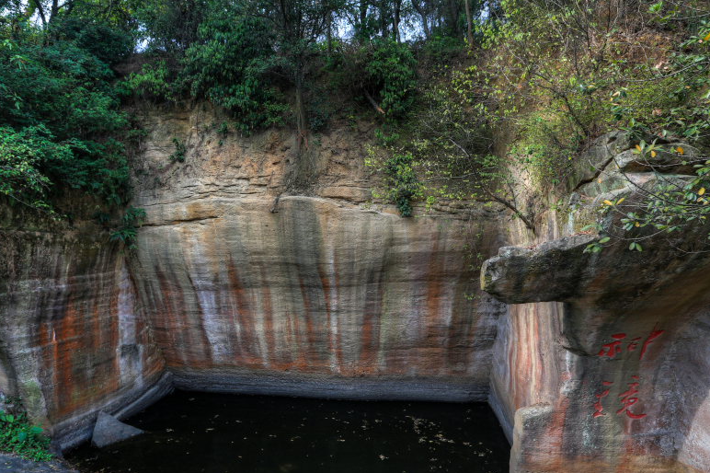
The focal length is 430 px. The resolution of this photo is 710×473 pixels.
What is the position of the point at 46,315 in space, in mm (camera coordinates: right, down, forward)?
(-4857, 1245, 6517)

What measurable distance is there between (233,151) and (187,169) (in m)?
0.97

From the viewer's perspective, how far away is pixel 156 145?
8489 mm

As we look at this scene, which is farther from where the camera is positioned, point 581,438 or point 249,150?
point 249,150

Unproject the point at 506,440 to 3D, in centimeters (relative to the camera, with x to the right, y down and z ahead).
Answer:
(258, 350, 719)

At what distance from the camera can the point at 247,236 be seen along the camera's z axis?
7.91m

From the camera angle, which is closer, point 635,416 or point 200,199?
point 635,416

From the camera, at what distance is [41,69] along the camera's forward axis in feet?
20.9

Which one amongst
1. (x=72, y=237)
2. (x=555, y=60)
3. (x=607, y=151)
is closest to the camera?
(x=607, y=151)

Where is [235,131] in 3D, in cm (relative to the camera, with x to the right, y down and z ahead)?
(-234, -205, 837)

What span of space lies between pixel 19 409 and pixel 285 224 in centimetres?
494

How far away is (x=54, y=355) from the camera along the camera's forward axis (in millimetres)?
6626

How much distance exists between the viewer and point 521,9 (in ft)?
18.8

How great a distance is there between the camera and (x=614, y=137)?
14.7 feet

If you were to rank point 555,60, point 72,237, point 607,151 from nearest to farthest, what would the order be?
point 607,151
point 555,60
point 72,237

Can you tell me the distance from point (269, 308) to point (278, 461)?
282 cm

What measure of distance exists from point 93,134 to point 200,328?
428cm

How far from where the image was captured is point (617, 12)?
17.2 feet

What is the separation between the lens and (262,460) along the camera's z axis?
674cm

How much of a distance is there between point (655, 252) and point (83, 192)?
8276mm

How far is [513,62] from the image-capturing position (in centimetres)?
643

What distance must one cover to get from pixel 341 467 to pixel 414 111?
6.20 meters

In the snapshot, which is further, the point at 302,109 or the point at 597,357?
the point at 302,109
